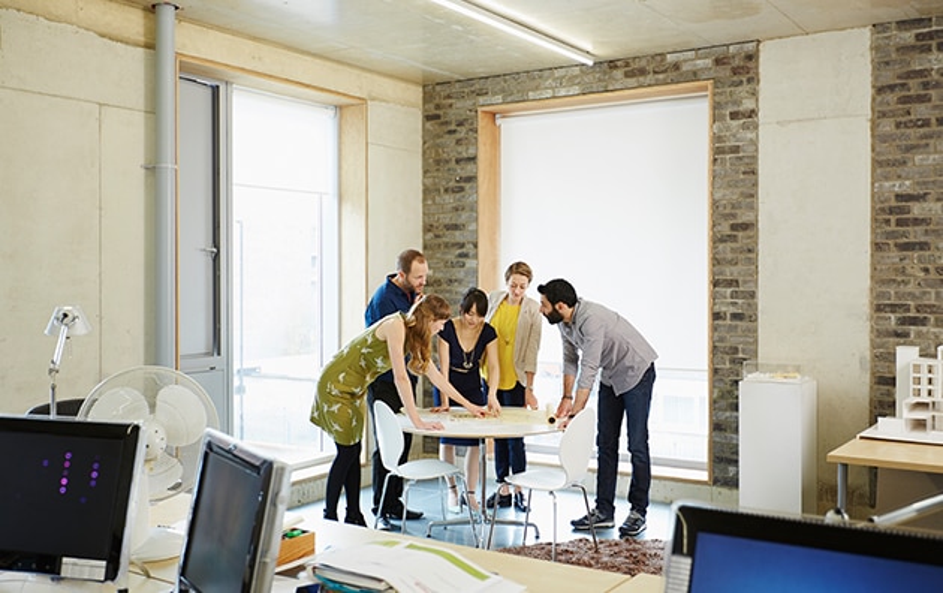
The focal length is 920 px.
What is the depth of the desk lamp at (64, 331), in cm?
315.8
